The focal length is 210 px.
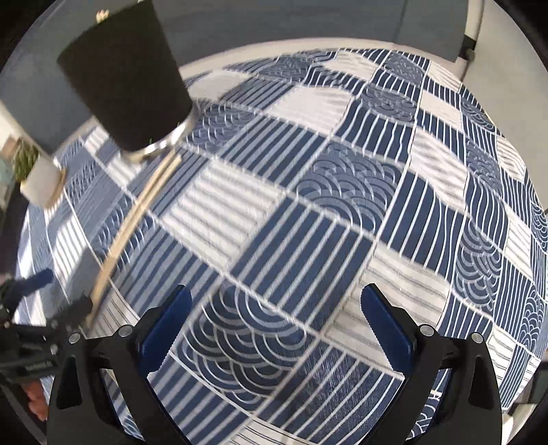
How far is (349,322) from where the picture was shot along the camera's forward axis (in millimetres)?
117

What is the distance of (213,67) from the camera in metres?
0.265

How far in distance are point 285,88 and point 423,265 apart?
0.770 ft

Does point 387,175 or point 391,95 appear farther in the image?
point 391,95

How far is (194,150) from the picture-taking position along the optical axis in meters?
0.186

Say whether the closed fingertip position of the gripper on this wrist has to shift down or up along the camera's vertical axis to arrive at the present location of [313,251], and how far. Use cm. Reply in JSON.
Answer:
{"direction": "up", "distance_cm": 2.1}

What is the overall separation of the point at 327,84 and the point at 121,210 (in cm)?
27.3

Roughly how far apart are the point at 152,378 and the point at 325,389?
125mm

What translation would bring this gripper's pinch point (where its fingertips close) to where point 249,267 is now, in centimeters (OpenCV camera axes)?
(-1.7, -1.0, 0.9)

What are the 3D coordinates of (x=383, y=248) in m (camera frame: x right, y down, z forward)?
(0.077, 0.014, 0.133)

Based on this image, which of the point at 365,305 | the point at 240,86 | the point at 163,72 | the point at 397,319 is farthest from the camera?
the point at 240,86

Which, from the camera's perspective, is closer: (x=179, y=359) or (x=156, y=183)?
(x=179, y=359)

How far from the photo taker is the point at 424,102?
7.66 inches

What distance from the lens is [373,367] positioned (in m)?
0.102

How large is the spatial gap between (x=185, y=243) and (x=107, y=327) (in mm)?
112

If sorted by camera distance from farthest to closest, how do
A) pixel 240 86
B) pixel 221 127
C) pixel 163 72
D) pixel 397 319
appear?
pixel 240 86 → pixel 221 127 → pixel 163 72 → pixel 397 319

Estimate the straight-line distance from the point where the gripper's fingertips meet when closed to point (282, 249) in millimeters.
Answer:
25

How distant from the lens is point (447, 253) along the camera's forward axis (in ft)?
0.403

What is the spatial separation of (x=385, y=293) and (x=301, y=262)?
0.061 m

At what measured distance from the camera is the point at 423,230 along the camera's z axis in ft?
0.436

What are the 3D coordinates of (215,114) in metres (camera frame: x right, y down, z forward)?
(-0.064, -0.127, 0.206)

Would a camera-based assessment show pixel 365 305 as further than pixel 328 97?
No

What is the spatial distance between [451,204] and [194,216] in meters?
0.222

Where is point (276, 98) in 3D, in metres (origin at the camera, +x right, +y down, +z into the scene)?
(0.004, -0.145, 0.206)

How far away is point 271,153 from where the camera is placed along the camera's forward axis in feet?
0.567

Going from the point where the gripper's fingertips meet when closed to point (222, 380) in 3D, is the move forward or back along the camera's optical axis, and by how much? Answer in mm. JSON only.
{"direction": "back", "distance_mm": 21}

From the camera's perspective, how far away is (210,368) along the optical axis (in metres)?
0.113
